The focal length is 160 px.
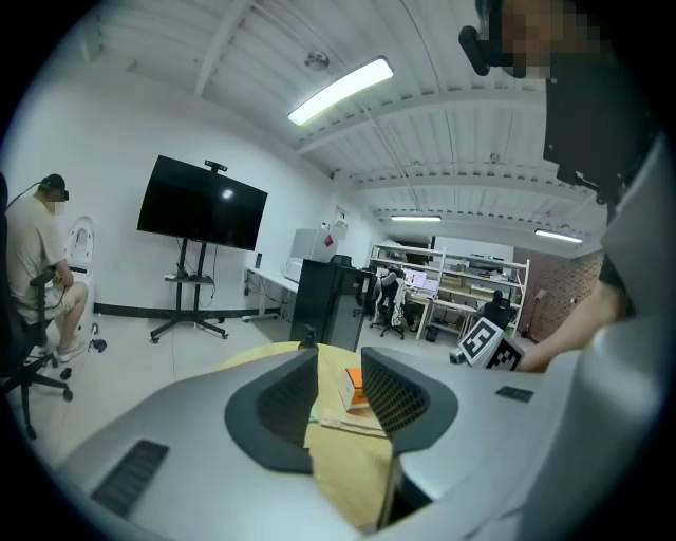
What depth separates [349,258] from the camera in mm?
3191

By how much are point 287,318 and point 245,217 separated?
7.468ft

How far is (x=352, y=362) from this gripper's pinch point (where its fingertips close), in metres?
0.76

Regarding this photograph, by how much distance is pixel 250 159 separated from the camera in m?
2.51

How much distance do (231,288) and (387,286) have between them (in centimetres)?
344.6

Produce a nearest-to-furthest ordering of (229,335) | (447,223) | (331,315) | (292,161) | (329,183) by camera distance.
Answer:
(331,315) → (229,335) → (292,161) → (329,183) → (447,223)

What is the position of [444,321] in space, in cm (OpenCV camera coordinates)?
(389.2, 213.0, 516.0)

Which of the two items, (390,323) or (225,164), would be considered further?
(390,323)

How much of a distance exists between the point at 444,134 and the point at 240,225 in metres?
3.83

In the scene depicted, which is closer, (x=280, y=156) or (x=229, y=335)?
(x=229, y=335)

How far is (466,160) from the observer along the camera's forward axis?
2471mm

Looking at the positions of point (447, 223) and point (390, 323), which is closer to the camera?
point (390, 323)

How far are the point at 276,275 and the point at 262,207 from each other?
1.15 metres

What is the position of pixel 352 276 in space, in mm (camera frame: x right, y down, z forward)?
(99, 94, 1350)

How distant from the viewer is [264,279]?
307.8 centimetres

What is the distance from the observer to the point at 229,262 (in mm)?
2515

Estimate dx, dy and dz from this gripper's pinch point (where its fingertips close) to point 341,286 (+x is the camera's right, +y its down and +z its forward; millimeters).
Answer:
(0, 122, 1168)

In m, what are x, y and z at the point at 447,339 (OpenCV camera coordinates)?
(3.223, 2.256, 4.003)

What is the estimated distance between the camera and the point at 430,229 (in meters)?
5.86

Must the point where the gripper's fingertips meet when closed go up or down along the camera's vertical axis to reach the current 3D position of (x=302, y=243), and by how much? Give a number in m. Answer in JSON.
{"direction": "up", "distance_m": 0.533}

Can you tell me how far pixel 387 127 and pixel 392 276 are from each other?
10.522 ft

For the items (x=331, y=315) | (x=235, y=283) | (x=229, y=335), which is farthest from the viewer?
(x=235, y=283)

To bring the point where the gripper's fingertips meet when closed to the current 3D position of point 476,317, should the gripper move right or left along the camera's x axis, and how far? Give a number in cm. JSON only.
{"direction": "right", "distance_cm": 361.1}

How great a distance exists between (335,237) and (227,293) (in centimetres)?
248.7

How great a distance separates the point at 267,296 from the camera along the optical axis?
3.16 meters

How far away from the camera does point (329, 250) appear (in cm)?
345.6

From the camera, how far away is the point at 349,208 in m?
4.82
